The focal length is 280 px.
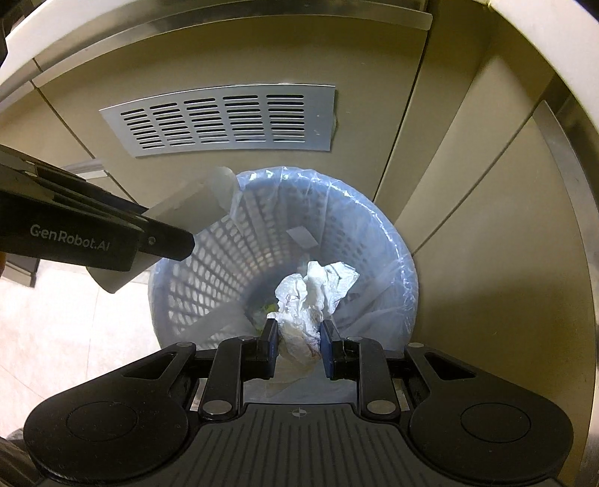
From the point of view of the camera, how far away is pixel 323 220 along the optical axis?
307 mm

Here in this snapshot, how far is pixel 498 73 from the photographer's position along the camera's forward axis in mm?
111

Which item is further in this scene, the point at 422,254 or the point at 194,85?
the point at 422,254

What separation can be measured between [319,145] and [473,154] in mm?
138

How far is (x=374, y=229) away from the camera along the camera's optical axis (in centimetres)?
25.8

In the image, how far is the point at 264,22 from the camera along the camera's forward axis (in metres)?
0.132

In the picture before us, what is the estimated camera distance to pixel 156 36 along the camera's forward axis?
13.5cm

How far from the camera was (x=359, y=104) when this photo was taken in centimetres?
19.5

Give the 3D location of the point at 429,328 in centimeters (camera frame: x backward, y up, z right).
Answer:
(-23.1, -6.4, 12.2)

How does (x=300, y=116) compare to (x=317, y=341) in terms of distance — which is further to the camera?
(x=300, y=116)

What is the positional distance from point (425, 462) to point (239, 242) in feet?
1.034

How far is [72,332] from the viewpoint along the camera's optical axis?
69.4cm

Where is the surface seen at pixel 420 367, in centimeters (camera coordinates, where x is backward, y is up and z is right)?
(-7.0, -3.1, 3.6)

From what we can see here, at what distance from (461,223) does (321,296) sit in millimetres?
124

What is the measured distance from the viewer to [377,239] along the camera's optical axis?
10.18 inches

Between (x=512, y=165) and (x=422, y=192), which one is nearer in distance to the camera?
(x=512, y=165)

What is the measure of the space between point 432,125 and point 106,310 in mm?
917

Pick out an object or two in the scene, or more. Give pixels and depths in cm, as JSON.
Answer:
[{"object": "bin", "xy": [210, 262], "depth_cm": 31.1}, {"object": "crumpled white tissue", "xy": [311, 296], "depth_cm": 15.3}, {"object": "slotted metal vent", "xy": [228, 120], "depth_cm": 22.4}]
